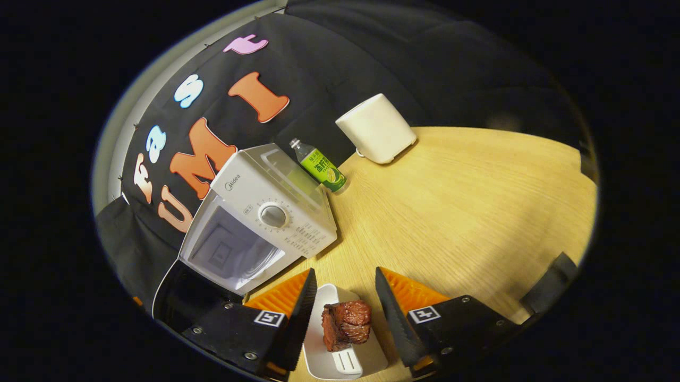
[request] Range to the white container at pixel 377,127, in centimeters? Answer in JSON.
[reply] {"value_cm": 34.0}
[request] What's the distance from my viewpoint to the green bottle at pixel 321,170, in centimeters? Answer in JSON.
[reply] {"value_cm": 41.0}
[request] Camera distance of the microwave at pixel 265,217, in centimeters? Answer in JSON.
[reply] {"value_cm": 23.1}
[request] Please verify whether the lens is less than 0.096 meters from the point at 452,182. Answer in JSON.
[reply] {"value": false}
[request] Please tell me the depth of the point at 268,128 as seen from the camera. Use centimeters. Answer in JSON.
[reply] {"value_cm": 61.0}
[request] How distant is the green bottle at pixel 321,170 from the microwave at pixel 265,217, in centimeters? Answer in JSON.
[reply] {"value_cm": 21.9}
